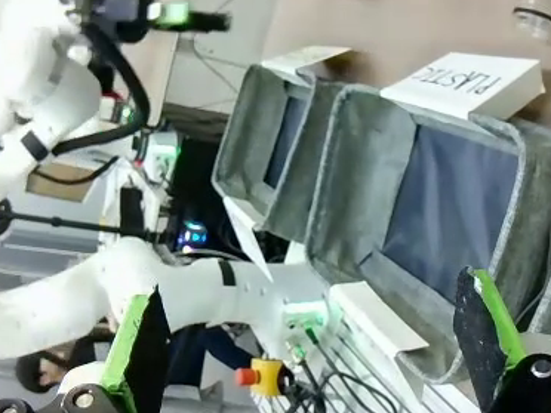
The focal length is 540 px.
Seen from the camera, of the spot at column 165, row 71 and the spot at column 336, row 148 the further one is the spot at column 165, row 71.
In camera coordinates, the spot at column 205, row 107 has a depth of two thousand four hundred fifty-four millimetres.
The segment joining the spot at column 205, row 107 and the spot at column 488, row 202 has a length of two thousand seventy-two millimetres.
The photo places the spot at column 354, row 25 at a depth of seven hundred sixty-two millimetres.
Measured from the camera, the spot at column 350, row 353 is eight hundred seventy millimetres away.
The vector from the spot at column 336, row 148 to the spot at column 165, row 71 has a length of one thousand four hundred twenty millimetres.
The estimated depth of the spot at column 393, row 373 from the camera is seven hundred seventy millimetres.
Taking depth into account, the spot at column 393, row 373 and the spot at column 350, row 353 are one hundred thirteen millimetres apart.
